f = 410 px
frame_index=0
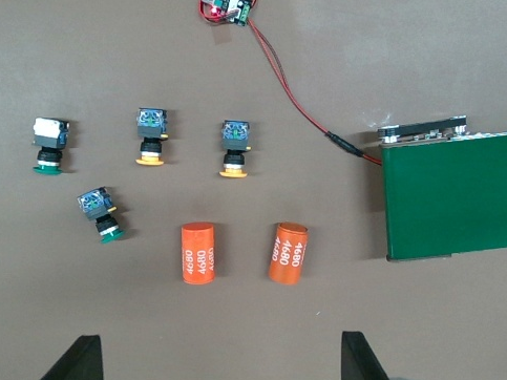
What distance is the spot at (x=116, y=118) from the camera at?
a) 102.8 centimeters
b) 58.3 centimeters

b

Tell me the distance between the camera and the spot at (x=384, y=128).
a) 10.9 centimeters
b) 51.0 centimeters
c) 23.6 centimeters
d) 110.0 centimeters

b

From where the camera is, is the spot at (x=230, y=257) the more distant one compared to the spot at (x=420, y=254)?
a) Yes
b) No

a

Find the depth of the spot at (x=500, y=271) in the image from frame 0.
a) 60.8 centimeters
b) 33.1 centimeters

a

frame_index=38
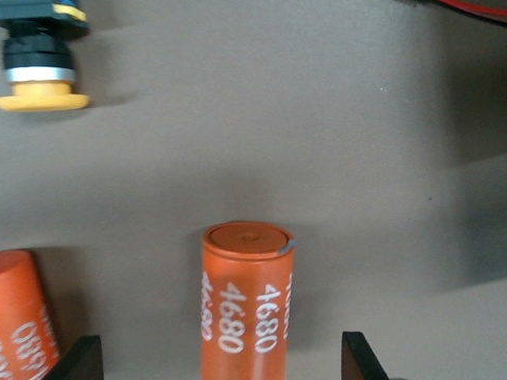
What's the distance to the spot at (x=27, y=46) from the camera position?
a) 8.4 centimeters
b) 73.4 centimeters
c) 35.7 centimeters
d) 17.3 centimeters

d

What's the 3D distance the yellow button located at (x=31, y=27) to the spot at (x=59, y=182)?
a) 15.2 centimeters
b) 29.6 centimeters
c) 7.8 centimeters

c

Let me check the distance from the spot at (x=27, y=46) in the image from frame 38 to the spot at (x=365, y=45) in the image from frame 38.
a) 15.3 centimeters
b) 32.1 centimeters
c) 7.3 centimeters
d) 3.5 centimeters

a

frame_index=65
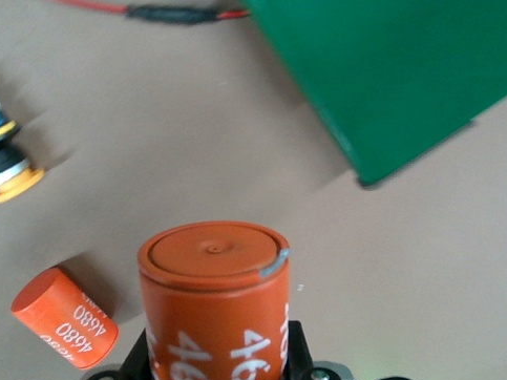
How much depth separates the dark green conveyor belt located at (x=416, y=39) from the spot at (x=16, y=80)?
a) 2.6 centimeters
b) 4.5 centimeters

b

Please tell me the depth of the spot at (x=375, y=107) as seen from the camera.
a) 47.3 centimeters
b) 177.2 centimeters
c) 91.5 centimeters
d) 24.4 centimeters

d

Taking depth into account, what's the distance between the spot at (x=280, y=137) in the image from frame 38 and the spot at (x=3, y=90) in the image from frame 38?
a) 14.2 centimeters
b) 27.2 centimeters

a

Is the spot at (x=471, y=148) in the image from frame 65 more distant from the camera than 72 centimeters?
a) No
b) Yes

a

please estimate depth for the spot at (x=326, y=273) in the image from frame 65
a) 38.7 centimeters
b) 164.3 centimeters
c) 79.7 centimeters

a

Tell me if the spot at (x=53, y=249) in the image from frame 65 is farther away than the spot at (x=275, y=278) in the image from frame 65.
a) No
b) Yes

b

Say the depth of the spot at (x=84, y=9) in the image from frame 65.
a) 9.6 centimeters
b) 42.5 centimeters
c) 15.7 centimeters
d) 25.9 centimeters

d

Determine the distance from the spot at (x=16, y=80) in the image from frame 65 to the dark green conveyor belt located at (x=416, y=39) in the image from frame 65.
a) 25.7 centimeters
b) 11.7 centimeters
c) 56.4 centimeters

a

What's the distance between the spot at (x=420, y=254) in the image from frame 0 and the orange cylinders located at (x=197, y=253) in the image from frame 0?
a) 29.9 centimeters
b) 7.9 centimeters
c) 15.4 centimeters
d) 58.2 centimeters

a

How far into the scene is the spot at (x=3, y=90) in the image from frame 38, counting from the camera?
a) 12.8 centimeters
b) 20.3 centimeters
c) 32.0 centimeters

b

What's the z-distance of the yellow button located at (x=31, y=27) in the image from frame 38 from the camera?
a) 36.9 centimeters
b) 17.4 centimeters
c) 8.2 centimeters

b

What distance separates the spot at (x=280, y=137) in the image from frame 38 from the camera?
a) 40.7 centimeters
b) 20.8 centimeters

b

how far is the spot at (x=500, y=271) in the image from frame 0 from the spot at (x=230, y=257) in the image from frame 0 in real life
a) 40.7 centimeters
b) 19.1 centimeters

a

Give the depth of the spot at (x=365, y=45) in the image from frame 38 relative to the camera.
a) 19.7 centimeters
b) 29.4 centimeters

a

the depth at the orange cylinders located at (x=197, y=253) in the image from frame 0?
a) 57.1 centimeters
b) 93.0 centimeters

a

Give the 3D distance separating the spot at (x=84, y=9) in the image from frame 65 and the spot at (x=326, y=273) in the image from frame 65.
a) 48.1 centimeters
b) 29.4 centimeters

b

